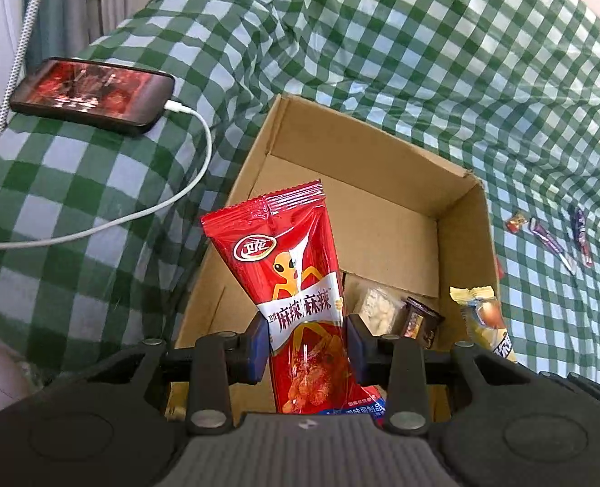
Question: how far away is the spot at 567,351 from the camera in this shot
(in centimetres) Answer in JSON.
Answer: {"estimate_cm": 44.6}

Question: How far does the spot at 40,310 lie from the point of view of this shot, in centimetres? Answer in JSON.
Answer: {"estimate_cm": 17.2}

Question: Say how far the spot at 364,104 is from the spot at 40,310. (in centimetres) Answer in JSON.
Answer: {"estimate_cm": 60.0}

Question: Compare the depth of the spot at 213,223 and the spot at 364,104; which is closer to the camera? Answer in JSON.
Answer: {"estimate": "spot at 213,223"}

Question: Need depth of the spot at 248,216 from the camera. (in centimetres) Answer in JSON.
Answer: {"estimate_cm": 15.5}

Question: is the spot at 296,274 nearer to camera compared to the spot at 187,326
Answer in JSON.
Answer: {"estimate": true}

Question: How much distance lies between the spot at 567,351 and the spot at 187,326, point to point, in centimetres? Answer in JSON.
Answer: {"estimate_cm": 62.2}

